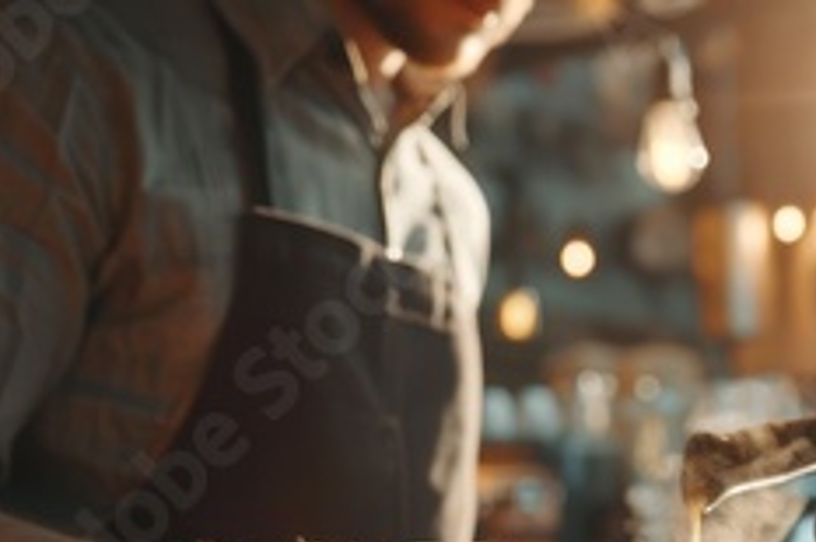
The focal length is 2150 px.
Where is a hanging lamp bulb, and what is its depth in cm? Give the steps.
Pixel: (674, 131)
Edges: (670, 190), (674, 36)
Span in the image = √((674 - 670)² + (190 - 36)²) = 154 px
Physical span ≈ 16.4 cm
Distance from the camera = focal length × physical span / span in the image = 2150 × 16.4 / 154 = 229.0 cm
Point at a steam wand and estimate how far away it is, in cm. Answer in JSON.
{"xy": [789, 445], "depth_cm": 95.9}
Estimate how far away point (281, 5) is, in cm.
120.1
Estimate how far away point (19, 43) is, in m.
1.086
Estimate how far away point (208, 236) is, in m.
1.137
